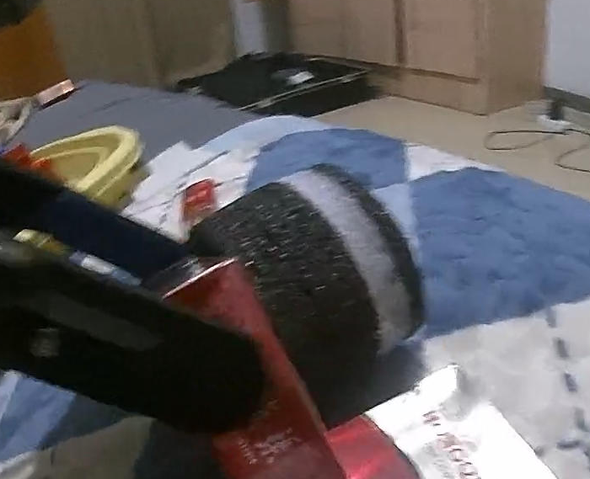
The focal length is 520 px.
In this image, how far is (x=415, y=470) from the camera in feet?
0.42

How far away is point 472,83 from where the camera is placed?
5.888 feet

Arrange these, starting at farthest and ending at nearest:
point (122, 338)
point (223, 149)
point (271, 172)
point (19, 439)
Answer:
point (223, 149), point (271, 172), point (19, 439), point (122, 338)

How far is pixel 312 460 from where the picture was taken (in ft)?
0.38

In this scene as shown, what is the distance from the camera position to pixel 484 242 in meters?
0.26

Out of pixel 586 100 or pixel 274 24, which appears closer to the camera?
pixel 586 100

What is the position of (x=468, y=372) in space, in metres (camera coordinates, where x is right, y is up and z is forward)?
(0.068, -0.051, 0.191)

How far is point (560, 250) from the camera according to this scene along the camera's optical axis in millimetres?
239

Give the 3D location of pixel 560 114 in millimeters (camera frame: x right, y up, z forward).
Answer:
(898, 496, 1661)

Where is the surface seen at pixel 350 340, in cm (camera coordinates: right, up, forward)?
(1.8, -3.2, 16.4)

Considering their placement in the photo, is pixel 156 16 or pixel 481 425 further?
pixel 156 16

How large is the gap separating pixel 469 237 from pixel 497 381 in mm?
99

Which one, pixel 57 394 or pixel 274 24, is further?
pixel 274 24

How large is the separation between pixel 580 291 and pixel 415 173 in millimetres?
153

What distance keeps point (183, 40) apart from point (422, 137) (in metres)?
1.26

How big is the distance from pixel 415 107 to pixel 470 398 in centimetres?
195.2

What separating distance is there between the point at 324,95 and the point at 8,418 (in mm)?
1872

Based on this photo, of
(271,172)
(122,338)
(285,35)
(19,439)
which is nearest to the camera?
(122,338)

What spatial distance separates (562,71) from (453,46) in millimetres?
499

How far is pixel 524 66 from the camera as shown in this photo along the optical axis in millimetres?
1849

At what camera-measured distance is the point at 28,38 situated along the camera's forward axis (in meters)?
1.84

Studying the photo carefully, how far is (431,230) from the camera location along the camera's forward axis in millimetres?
278

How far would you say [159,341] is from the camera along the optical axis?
10.0 centimetres
